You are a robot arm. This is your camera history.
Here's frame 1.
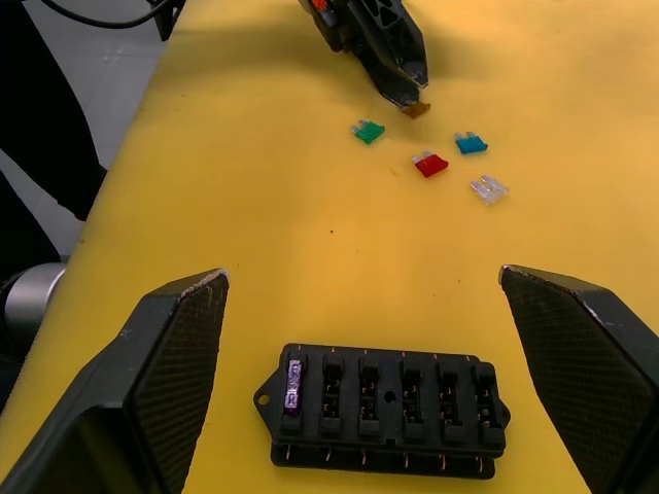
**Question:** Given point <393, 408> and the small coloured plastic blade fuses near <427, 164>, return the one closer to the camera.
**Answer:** point <393, 408>

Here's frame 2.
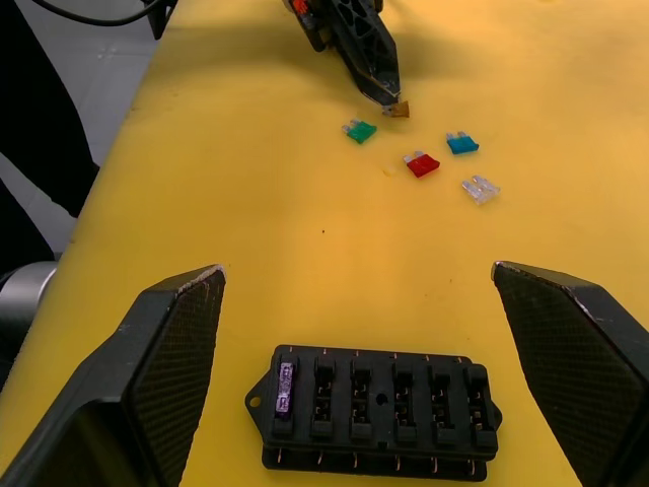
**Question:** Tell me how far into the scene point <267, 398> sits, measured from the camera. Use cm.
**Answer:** 16.4

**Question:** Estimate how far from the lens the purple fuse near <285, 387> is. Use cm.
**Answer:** 15.0

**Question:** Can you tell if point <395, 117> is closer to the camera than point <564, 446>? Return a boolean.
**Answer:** false

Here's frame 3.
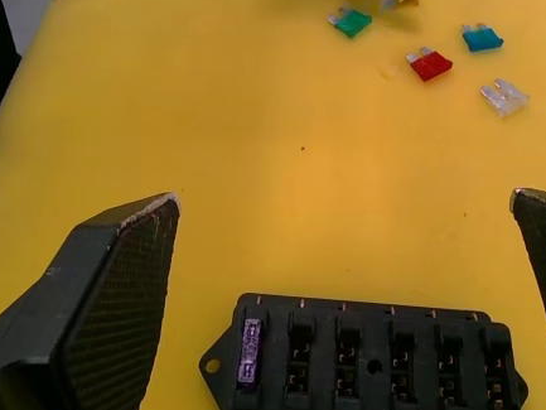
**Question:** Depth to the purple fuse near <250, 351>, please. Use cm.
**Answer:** 15.0

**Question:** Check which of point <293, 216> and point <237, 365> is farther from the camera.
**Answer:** point <293, 216>

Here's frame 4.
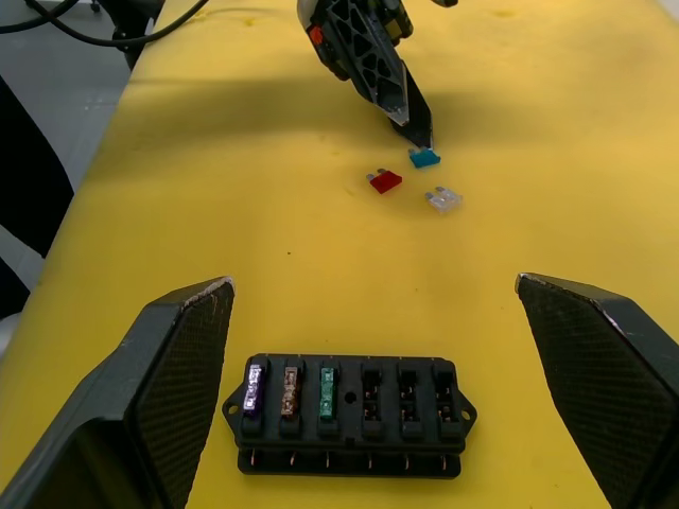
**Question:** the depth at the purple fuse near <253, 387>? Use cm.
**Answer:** 16.5

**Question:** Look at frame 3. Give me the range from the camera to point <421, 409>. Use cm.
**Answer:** 14.7

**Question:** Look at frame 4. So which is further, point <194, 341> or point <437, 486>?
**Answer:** point <437, 486>

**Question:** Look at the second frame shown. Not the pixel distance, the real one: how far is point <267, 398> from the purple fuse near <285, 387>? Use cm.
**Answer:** 1.9

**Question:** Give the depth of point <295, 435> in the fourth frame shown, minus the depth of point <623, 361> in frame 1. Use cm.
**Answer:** 9.5

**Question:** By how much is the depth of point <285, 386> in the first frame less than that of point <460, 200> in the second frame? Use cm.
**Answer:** 8.5

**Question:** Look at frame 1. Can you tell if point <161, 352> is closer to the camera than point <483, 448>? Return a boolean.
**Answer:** true

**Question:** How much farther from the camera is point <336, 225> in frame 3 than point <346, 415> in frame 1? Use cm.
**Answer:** 4.8

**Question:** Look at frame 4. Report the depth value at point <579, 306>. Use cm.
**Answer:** 7.7

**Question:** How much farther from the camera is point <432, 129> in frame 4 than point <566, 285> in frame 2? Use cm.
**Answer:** 22.6

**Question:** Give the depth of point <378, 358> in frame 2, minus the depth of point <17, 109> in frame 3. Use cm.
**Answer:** -7.2

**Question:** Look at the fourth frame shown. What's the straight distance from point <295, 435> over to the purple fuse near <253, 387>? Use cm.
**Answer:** 2.5

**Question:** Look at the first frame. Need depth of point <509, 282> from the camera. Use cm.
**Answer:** 10.3

